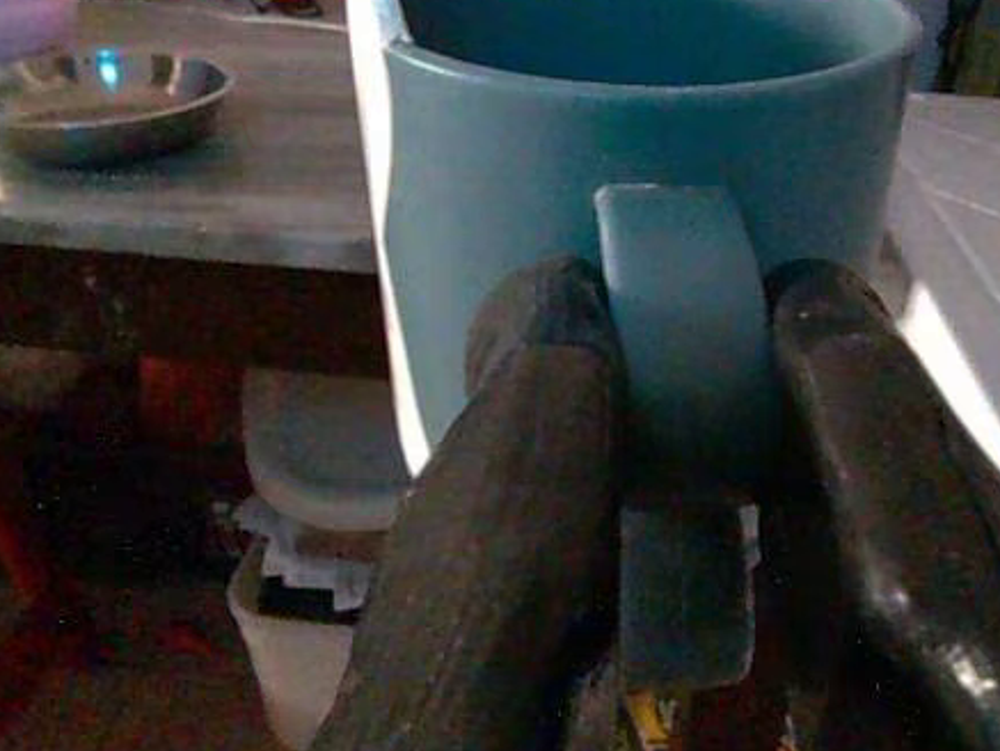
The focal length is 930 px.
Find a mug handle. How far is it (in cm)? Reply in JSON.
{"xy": [683, 271], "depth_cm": 8.5}
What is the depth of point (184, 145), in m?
0.470
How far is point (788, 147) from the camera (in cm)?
10.1
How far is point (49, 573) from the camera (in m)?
0.910
